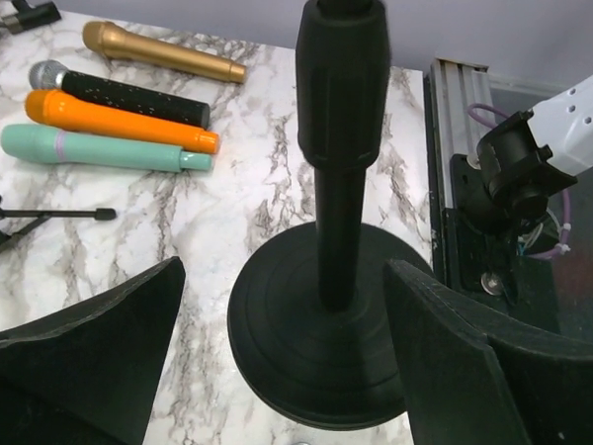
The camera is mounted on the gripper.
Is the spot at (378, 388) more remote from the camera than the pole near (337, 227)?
Yes.
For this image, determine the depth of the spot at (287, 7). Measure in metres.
~0.598 metres.
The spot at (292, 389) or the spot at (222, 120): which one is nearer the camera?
The spot at (292, 389).
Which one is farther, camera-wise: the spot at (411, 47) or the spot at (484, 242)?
The spot at (411, 47).
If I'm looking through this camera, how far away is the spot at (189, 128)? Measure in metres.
~0.487 metres.
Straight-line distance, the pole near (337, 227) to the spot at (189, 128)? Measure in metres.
~0.399 metres.
